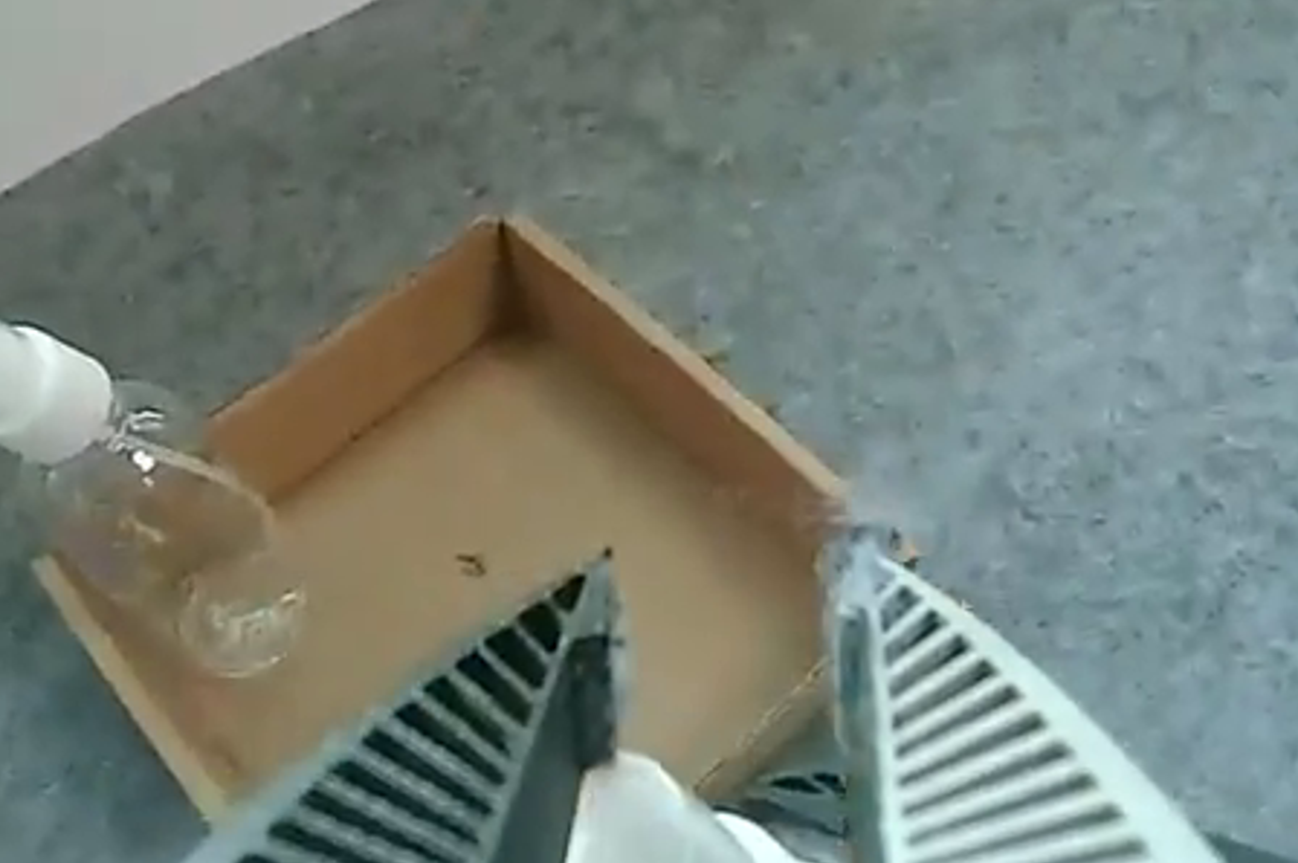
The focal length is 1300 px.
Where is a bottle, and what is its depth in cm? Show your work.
Location: (155, 522)
Edges: (44, 515), (166, 392)
Size in pixels = √((166 - 44)² + (515 - 392)²) = 173 px
Actual size ≈ 3.6 cm
Distance from the camera = focal length · actual size / size in pixels = 1300 · 3.6 / 173 = 27.1 cm
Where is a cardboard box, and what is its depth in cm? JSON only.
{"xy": [502, 427], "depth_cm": 37.5}
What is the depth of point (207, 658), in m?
0.34
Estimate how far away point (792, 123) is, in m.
0.43
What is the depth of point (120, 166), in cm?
44.6
